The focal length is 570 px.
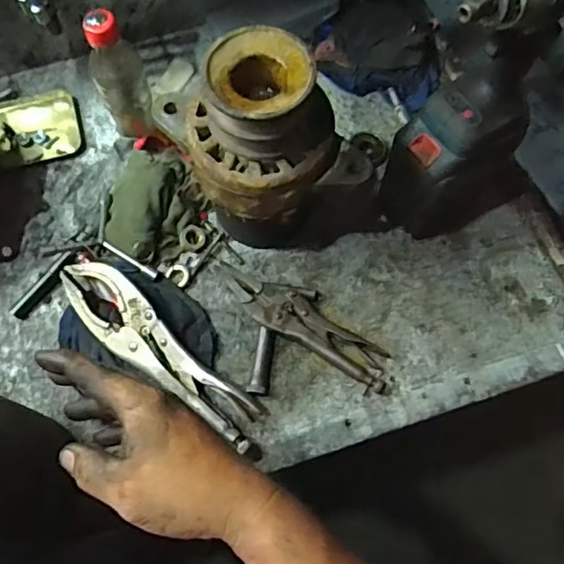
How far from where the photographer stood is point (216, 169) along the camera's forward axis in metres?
0.51

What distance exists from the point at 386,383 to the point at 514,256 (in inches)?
8.33

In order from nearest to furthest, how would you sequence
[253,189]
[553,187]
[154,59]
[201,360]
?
1. [253,189]
2. [201,360]
3. [154,59]
4. [553,187]

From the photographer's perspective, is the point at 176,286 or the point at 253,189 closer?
the point at 253,189

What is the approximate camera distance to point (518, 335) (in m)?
0.63

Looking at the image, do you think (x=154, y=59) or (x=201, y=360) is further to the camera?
(x=154, y=59)

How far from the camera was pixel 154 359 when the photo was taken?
22.84 inches

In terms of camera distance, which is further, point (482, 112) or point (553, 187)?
point (553, 187)

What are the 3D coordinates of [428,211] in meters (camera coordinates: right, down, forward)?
(0.151, -0.072, 0.600)

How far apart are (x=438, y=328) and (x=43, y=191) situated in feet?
1.60

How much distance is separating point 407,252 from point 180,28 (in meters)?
0.42

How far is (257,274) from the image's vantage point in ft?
2.12

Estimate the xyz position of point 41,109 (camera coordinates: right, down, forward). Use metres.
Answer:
(-0.305, -0.217, 0.719)

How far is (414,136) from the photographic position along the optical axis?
55.3cm

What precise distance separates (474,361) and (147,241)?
38.0cm

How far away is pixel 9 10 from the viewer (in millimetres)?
676

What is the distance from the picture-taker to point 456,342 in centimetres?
62.4

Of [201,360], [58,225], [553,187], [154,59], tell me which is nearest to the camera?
[201,360]

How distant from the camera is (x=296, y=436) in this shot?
1.912ft

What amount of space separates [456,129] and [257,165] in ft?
0.59

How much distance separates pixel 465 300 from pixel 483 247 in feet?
0.23

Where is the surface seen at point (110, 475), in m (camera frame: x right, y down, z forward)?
(-0.103, 0.117, 0.338)

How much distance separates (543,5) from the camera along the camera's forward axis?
1.265 ft
